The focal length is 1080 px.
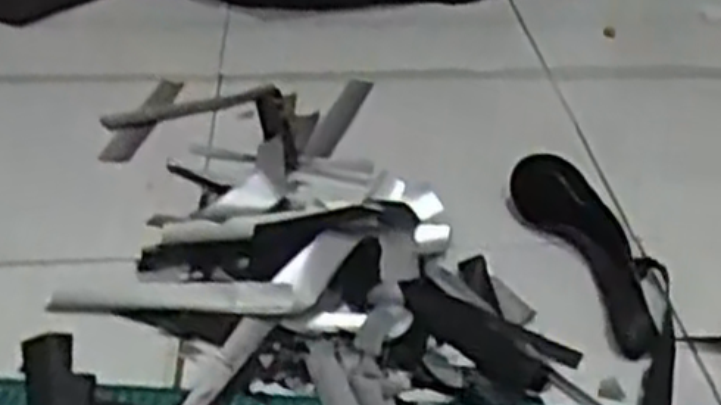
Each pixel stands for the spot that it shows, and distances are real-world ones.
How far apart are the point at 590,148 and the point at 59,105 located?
600 millimetres

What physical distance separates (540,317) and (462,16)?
707 mm

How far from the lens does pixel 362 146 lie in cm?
126.9

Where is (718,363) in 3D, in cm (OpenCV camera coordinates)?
(28.0, 12.6, 82.7)

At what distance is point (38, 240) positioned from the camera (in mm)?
1193

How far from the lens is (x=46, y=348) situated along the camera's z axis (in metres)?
0.87

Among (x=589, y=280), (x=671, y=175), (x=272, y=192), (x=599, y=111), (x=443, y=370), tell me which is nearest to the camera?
(x=443, y=370)

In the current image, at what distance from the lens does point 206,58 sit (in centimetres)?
139.5

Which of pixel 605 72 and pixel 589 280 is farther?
pixel 605 72

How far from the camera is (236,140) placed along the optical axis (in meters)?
1.16

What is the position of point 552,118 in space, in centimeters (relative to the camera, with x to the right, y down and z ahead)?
(22.7, -9.9, 125.9)

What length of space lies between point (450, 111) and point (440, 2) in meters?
0.30

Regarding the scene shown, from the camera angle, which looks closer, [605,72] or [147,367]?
[147,367]

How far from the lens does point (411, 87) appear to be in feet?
4.20

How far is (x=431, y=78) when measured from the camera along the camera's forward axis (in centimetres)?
130.4

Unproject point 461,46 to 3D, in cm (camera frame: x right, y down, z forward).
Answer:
(13.1, -20.2, 138.6)

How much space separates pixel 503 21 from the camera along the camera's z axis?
1.49 meters

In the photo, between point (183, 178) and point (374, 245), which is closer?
point (374, 245)

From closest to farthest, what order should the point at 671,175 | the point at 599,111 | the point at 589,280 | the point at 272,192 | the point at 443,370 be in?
the point at 443,370
the point at 589,280
the point at 272,192
the point at 671,175
the point at 599,111

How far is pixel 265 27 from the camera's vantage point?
1.49 m

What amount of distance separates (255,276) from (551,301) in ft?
0.81

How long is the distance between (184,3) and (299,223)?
62.1cm

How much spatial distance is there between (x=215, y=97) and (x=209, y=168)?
0.18 metres
